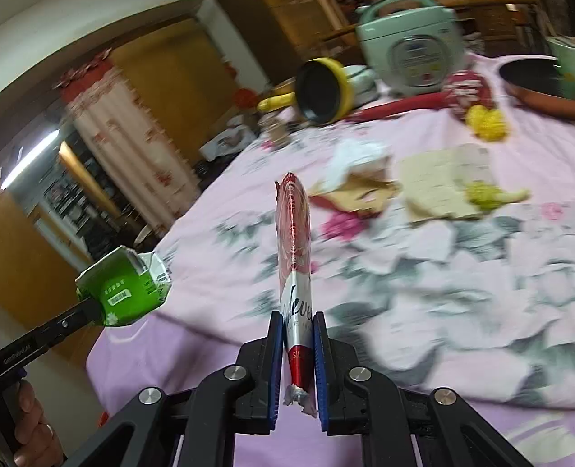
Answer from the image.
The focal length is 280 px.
- I want the one farther from the camera, point <241, 333> or point <471, 402>.
- Point <241, 333>.
- i need the depth for point <92, 371>
[centimeters]
- 34.2cm.
- What's the as-the-crow-flies distance from point <92, 371> to point <272, 382> (centimeters)?
- 46.5cm.
- From the camera, how far is point <200, 118> (centimeters)?
- 210.5cm.
- Report the depth value at point <272, 382>. [centimeters]
- 7.1cm.
